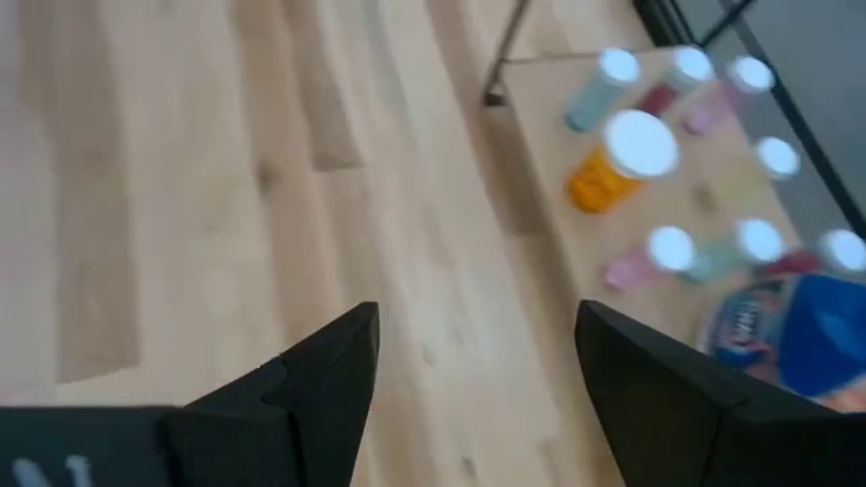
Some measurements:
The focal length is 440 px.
Estimate the distance between the camera and the white cap located at (x=639, y=137).
(a) 49.5 cm
(b) 93.4 cm
(c) 26.3 cm
(d) 176.0 cm
c
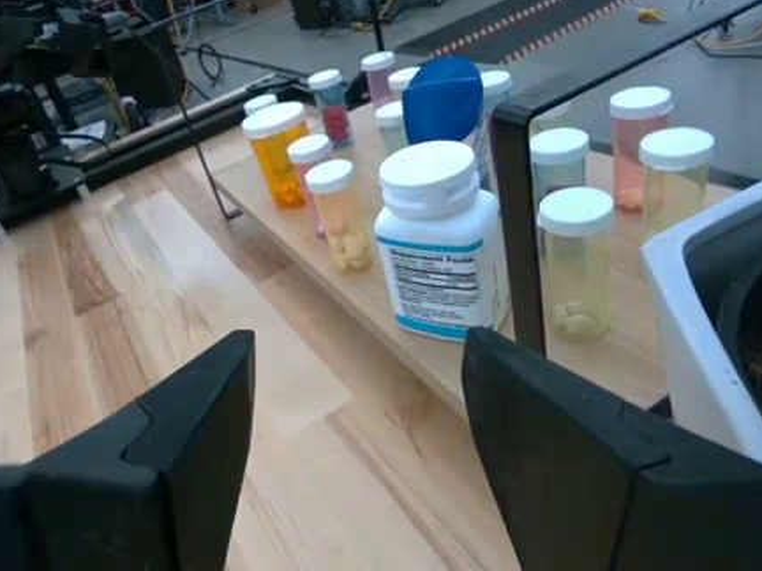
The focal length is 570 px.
Estimate the distance between the camera and the pink bottle located at (x=642, y=103).
(a) 41.7 cm
(b) 27.4 cm
b
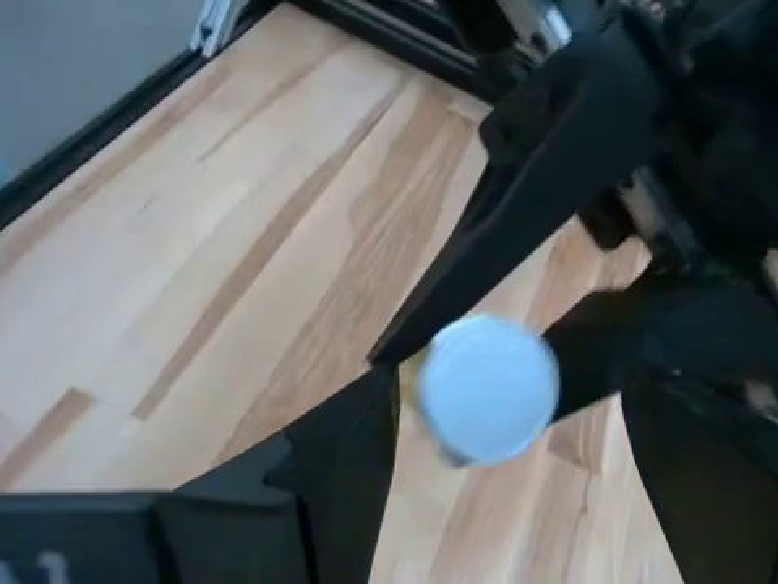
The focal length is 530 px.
Estimate the distance between the camera and the white cap.
(a) 17.3 cm
(b) 9.7 cm
b
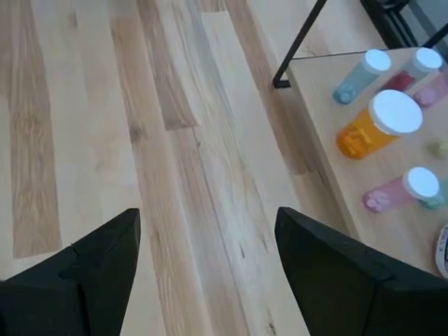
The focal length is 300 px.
Estimate the distance between the camera and the white cap located at (x=396, y=111).
(a) 8.7 cm
(b) 26.7 cm
(c) 15.2 cm
(d) 4.9 cm
b
